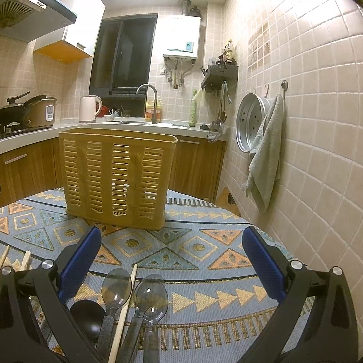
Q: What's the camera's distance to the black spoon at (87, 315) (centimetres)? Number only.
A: 11.2
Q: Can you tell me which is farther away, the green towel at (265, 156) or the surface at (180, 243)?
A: green towel at (265, 156)
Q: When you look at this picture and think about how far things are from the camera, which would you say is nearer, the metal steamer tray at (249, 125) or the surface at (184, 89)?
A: metal steamer tray at (249, 125)
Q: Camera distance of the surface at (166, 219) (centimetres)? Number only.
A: 30.8
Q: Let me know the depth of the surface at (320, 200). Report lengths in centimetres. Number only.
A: 31.4
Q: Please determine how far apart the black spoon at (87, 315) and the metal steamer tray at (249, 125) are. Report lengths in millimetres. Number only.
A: 878
